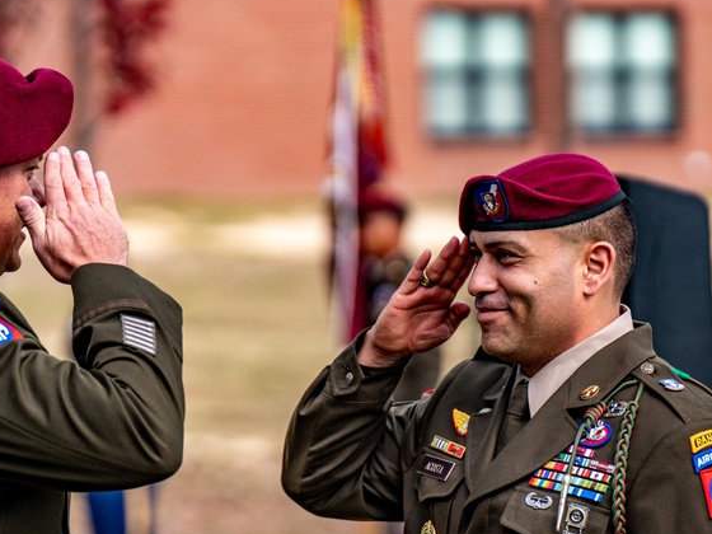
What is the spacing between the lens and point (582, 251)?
583cm

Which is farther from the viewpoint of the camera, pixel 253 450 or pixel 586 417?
pixel 253 450

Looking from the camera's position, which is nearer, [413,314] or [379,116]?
[413,314]

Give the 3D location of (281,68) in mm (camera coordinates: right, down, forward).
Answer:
(-1065, -2848, 46961)

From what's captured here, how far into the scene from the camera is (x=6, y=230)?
5.79 meters

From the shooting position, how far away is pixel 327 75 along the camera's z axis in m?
47.2

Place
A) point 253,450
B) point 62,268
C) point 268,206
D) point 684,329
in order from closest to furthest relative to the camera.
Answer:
point 62,268 → point 684,329 → point 253,450 → point 268,206

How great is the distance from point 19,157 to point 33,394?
550 millimetres

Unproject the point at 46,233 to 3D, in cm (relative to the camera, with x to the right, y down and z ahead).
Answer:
(-53, -6, 564)

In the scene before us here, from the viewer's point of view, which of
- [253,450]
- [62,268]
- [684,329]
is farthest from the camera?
[253,450]

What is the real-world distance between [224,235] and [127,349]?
39.8 meters

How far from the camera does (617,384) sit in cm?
571

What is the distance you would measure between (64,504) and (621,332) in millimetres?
1059

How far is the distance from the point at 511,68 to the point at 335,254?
112 feet

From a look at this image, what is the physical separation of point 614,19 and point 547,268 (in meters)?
45.4

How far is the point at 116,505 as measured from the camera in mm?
15309

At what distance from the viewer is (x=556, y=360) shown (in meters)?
5.91

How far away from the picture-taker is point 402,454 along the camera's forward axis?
6.33m

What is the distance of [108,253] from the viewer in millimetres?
5626

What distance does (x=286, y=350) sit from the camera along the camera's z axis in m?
36.7

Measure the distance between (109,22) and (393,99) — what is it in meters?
31.7

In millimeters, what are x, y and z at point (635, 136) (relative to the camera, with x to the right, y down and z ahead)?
(4363, -2037, 51268)
